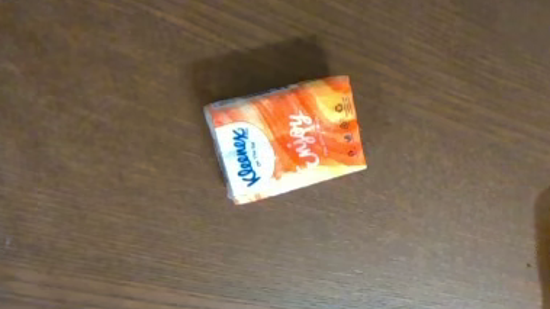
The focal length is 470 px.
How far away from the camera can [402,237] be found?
0.293 m

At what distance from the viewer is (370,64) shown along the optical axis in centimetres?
27.6

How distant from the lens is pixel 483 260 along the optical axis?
306 millimetres

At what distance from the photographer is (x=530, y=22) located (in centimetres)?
29.1

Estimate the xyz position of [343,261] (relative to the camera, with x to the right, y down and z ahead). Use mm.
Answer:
(43, 67, 288)

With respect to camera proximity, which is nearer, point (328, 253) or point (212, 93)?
point (212, 93)

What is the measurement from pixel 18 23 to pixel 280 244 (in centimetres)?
17.7

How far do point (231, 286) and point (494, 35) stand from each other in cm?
22.4

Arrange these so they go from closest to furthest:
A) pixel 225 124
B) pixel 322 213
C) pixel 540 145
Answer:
pixel 225 124
pixel 322 213
pixel 540 145

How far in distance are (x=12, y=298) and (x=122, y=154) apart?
95 mm

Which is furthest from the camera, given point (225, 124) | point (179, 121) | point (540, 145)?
point (540, 145)

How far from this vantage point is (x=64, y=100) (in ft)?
0.820

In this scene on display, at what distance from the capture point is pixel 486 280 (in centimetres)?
30.9

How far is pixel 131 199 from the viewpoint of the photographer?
261 millimetres

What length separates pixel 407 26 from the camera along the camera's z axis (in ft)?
0.909

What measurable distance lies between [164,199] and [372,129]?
0.414ft

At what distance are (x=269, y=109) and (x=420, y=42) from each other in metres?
0.108

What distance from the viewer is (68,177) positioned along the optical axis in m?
0.254

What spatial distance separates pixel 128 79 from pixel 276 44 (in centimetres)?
8.1

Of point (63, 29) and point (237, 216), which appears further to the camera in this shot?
point (237, 216)

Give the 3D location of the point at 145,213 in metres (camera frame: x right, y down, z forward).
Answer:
(-0.070, 0.033, 0.263)

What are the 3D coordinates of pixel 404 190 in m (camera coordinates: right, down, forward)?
(0.081, 0.023, 0.289)

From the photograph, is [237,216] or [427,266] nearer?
[237,216]
